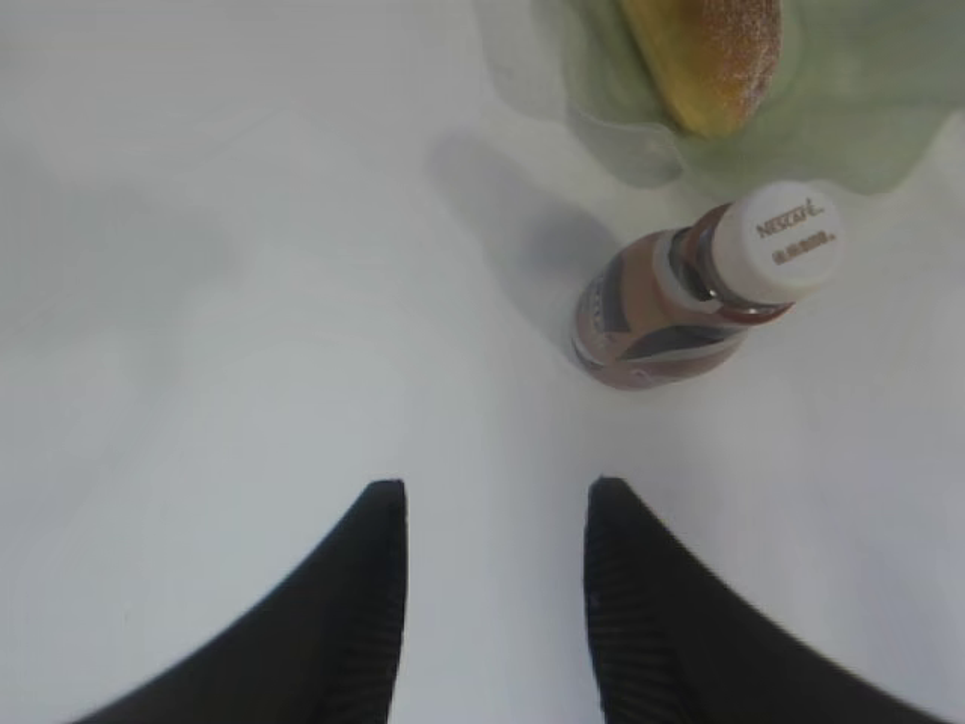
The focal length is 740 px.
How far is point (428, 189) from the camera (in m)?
0.37
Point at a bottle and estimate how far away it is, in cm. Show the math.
Pixel: (671, 308)
Edges: (680, 229), (738, 345)
Span in pixels = sqrt((738 - 680)^2 + (345 - 229)^2) = 130 px
True span ≈ 4.6 cm
Distance from the camera = focal length * true span / span in pixels = 740 * 4.6 / 130 = 26.2 cm
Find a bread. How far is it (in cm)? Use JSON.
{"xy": [712, 52], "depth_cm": 32.5}
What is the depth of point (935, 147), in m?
0.40
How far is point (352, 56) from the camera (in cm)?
37.4
